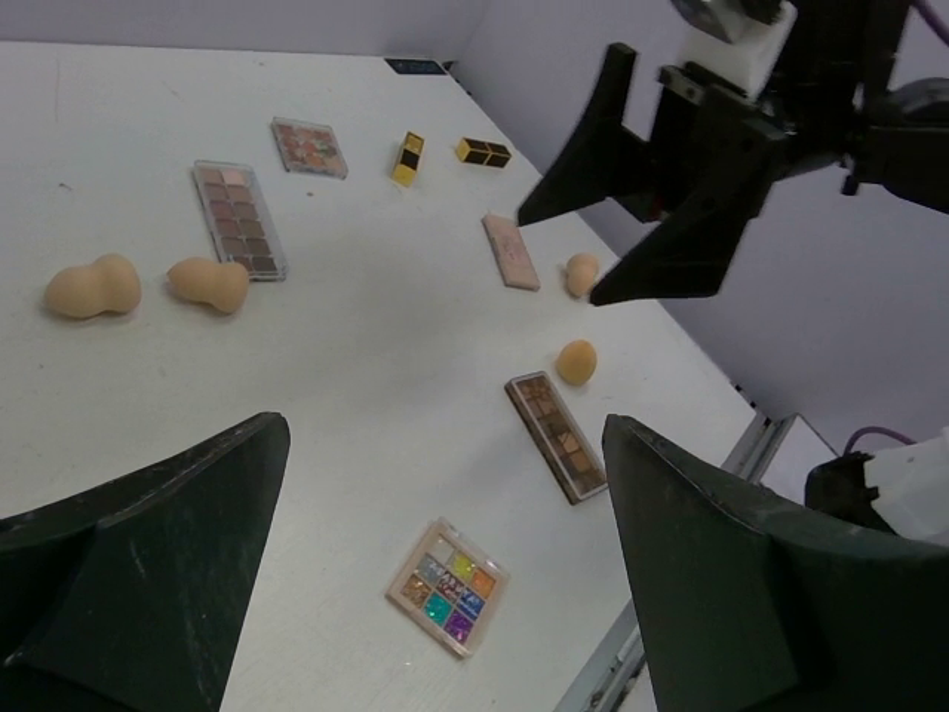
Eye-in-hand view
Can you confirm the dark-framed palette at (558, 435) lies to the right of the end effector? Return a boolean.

True

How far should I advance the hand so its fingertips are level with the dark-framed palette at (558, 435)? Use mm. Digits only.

215

